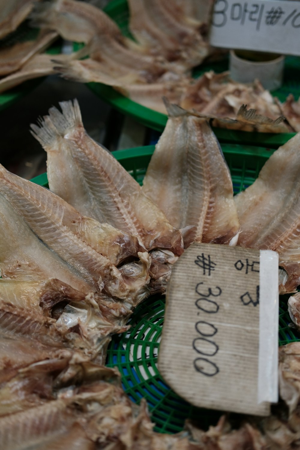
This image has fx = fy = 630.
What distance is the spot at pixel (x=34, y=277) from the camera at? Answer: 0.683 m.
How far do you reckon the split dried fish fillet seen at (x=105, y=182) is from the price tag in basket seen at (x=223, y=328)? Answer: 0.237 m.
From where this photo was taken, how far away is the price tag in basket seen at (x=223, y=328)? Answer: 0.597 m.
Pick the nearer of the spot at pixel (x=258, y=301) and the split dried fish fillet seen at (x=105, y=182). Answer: The spot at pixel (x=258, y=301).
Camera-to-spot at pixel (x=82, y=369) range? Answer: 0.606 m.
